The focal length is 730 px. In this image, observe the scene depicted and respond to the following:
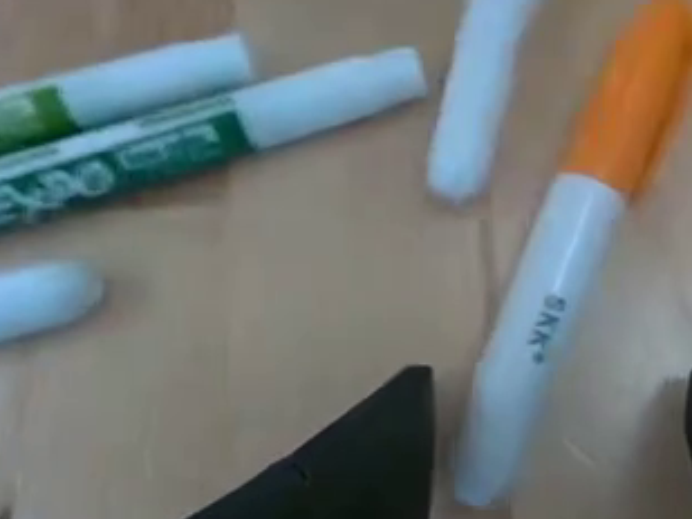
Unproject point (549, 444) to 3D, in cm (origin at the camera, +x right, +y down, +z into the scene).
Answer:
(3.1, 2.8, 10.5)

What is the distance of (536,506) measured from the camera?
103 millimetres

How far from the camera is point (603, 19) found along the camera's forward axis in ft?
0.40

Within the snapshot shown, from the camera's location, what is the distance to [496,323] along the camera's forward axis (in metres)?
0.11

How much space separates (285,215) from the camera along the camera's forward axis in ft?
0.40

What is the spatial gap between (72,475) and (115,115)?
0.185ft

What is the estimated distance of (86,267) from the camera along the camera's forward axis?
0.405 ft

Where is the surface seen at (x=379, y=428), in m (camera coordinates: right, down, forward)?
(0.004, 0.019, 0.084)

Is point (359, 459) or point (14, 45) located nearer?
point (359, 459)

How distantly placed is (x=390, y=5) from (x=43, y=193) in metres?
0.06

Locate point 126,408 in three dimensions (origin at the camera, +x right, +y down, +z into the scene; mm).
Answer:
(-33, 23, 119)

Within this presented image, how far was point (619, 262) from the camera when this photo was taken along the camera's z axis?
110mm

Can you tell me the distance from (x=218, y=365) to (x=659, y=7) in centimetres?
9.2

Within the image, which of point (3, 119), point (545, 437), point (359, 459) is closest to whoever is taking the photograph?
point (359, 459)

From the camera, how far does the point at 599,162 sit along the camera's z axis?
10.8 cm

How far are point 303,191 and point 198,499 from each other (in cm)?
5.0

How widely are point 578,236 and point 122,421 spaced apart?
0.07 metres

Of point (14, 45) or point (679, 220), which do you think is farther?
point (14, 45)

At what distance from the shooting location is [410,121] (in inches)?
4.82

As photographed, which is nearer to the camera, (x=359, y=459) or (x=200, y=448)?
(x=359, y=459)

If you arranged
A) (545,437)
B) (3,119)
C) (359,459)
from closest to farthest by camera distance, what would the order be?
1. (359,459)
2. (545,437)
3. (3,119)

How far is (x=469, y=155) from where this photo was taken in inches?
4.48

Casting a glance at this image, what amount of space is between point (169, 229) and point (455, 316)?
0.05 meters
